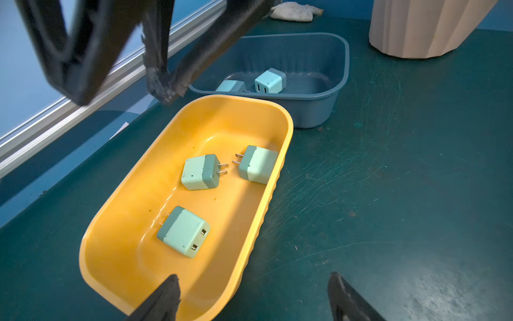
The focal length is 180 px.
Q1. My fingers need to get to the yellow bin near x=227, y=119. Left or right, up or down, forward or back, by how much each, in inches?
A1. 1.5 inches left, then 1.1 inches up, then 8.3 inches forward

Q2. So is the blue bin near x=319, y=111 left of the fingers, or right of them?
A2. right

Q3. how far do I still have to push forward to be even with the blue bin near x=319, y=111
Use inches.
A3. 7.4 inches

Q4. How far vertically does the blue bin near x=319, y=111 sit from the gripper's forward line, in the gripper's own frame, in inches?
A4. 1.8 inches up

